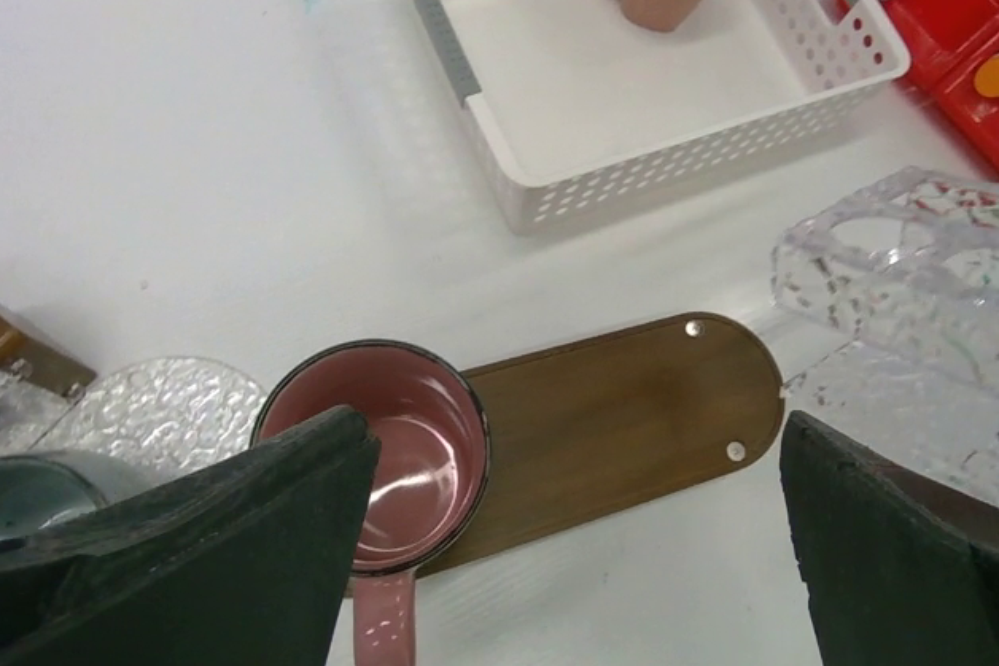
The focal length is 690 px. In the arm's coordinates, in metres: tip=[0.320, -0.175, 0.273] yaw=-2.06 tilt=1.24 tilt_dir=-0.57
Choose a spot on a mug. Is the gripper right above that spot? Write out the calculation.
Mug: at (376, 375)
Spot straight below the gripper: (494, 517)
Error right in the image ≈ -0.059 m
Error up in the image ≈ 0.049 m
Image right, in the arm's axes = (cos(yaw), sin(yaw)) = (cos(-2.06), sin(-2.06)) = (-0.470, -0.883)
Image up, in the arm's axes = (-sin(yaw), cos(yaw)) = (0.883, -0.470)
Move = error right × image right + error up × image up = -0.059 × (-0.470, -0.883) + 0.049 × (0.883, -0.470) = (0.071, 0.029) m
Goal = tip + move = (0.320, -0.175) + (0.071, 0.029) = (0.391, -0.146) m
Length of the move = √(0.071² + 0.029²) = 0.077 m
Lined up (within 0.02 m)? 0.077 ≥ 0.02, so no
